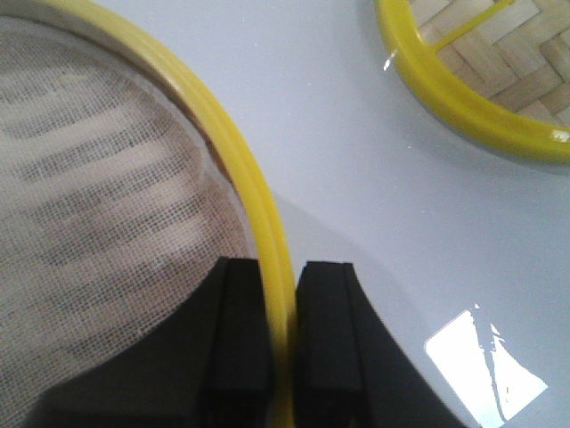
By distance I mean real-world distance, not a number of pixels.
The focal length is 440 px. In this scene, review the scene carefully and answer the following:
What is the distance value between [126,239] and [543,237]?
8.57 inches

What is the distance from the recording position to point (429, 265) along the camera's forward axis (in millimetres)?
240

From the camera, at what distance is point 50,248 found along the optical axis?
0.151 meters

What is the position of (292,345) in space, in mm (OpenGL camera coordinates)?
(1, -33, -95)

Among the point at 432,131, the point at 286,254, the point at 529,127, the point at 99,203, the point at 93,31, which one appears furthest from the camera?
the point at 432,131

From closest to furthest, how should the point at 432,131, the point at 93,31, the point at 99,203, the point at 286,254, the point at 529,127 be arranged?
1. the point at 286,254
2. the point at 93,31
3. the point at 99,203
4. the point at 529,127
5. the point at 432,131

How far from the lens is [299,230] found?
24.4cm

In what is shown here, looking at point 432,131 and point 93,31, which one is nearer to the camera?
point 93,31

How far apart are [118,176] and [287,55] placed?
0.154 m

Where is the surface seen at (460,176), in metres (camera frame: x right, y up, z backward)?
(0.101, 0.010, -0.252)

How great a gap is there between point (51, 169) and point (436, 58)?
0.665 ft

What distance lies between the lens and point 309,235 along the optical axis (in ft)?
0.799

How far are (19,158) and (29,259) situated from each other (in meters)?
0.036

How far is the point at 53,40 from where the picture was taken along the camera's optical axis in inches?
5.90

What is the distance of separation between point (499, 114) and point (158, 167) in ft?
0.610

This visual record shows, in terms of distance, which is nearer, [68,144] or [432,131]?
[68,144]

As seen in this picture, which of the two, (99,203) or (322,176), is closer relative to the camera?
(99,203)

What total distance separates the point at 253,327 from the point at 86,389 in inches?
1.22

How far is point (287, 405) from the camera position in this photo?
0.296ft

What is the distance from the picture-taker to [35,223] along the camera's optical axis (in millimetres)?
153

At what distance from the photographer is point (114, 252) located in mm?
150

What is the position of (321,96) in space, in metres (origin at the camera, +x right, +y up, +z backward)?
(0.021, 0.059, -0.265)

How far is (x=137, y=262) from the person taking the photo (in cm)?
14.9
